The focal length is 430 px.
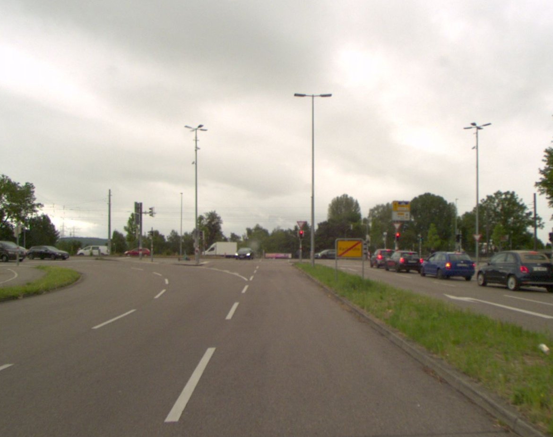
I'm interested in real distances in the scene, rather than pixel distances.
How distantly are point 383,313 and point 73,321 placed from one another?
7.72 meters

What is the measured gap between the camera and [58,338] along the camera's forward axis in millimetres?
8826

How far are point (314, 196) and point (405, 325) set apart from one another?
22880 mm

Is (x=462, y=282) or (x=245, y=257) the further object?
(x=245, y=257)

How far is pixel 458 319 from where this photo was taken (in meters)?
8.13

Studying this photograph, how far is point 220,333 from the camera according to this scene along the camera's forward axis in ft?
28.4

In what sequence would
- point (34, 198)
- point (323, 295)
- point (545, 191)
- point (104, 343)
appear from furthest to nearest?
point (34, 198)
point (545, 191)
point (323, 295)
point (104, 343)

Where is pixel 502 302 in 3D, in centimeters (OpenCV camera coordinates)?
(660, 247, 1231)

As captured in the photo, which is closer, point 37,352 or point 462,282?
point 37,352

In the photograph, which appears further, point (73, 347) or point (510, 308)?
point (510, 308)

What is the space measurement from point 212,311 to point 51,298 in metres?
8.40

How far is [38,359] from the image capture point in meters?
6.98

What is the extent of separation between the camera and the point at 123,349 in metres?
7.42

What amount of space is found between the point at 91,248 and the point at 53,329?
66.3 metres

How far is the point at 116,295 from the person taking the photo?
16.7m

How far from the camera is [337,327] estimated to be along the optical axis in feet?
29.2

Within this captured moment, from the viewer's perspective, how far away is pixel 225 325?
31.4 ft

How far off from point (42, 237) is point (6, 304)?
7003 centimetres

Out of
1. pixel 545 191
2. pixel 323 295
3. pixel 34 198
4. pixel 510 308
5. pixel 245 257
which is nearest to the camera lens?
pixel 510 308

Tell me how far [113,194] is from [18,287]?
64.9m

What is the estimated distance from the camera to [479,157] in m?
44.1

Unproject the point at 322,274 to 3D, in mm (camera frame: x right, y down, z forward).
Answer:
(2294, 2817, 21046)

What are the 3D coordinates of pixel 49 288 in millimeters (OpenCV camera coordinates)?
(-9724, 3086, 18309)
